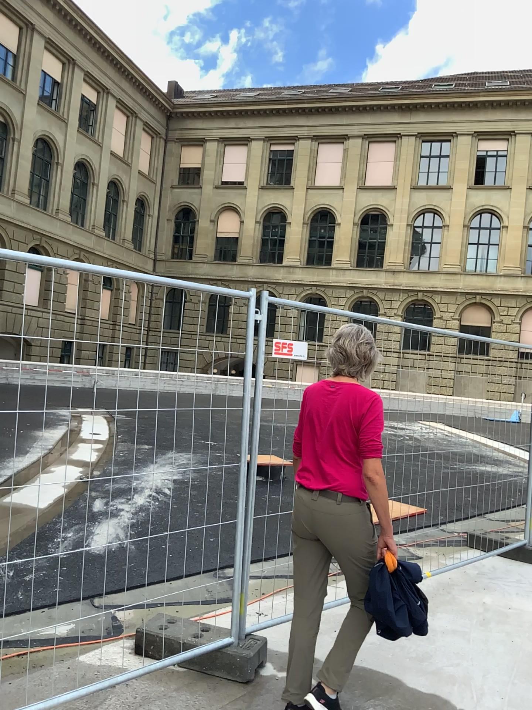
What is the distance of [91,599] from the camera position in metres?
3.75

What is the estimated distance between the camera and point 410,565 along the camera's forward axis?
8.45ft

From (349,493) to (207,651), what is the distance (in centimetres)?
122

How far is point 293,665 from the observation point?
8.44 ft

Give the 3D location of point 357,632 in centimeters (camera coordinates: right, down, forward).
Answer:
(41, 125, 265)

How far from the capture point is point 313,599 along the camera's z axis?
2.69 meters

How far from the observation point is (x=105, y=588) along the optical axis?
3801 mm

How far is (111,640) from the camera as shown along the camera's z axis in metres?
3.24

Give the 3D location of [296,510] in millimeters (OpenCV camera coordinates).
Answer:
(131, 703, 2637)

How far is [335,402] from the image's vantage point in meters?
2.57

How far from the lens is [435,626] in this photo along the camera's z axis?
12.4 ft

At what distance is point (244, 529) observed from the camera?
3.07 meters

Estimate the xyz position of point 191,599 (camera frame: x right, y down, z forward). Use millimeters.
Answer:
(-501, 1621, 3887)

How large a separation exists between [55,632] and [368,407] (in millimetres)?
2212
